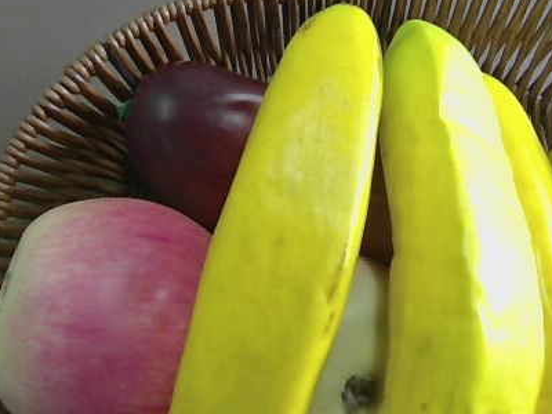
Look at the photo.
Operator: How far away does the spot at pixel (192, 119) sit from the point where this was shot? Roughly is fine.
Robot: 21cm
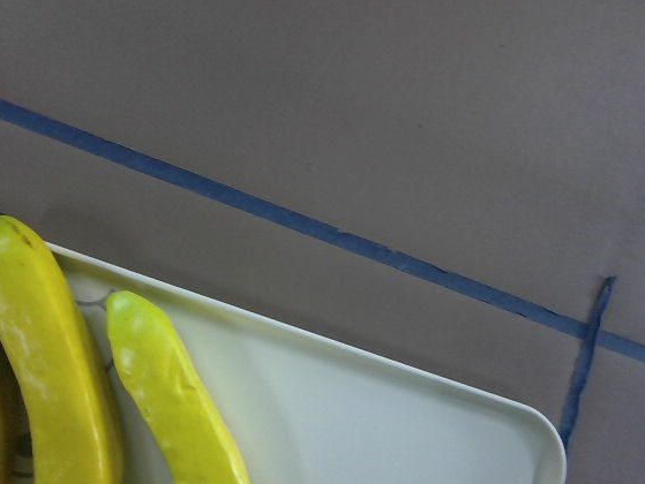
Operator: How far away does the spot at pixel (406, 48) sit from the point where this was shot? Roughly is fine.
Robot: 33cm
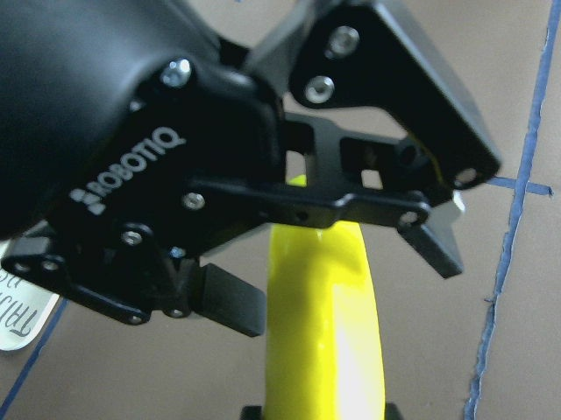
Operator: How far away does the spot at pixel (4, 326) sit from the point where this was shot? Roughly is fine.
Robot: 44cm
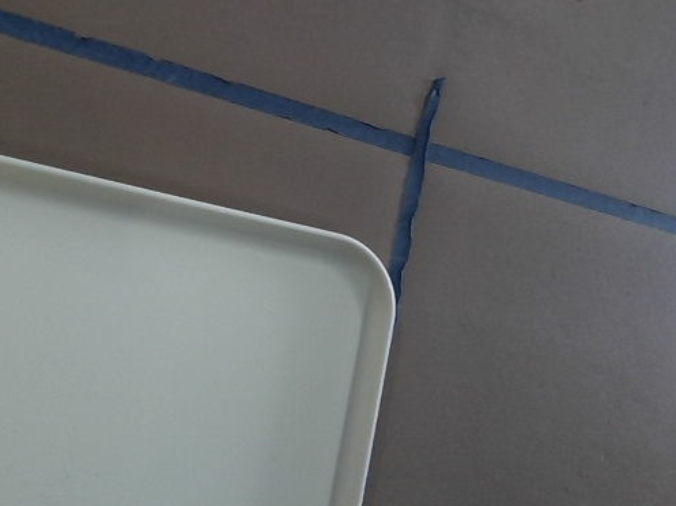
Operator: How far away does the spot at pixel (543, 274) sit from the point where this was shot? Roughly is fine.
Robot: 34cm
